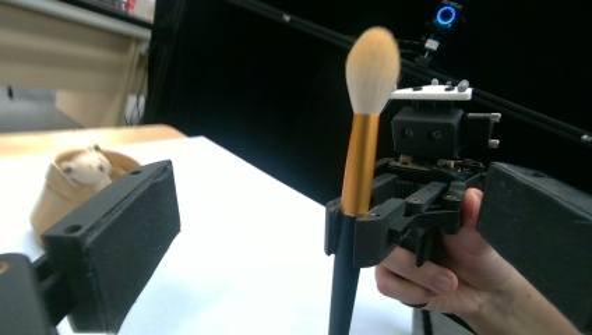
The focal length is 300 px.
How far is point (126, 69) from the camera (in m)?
1.739
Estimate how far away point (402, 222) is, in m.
0.147
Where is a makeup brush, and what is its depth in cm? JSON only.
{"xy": [373, 66], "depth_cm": 12.6}
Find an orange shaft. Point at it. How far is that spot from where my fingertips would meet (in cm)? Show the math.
Where the fingertips would meet: pixel (322, 172), depth ≈ 11.2 cm
Orange shaft: pixel (360, 161), depth ≈ 13.5 cm
Forward = object depth - fingertip depth = 13.5 - 11.2 = 2.3 cm
Right of the fingertips ≈ 1.9 cm
Down from the fingertips ≈ -0.5 cm
Straight-line distance = sqrt(forward^2 + right^2 + down^2) = sqrt(2.3^2 + 1.9^2 + (-0.5)^2) = 3.0 cm
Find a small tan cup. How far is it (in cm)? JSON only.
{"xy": [62, 197], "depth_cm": 25.1}
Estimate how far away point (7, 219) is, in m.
0.281
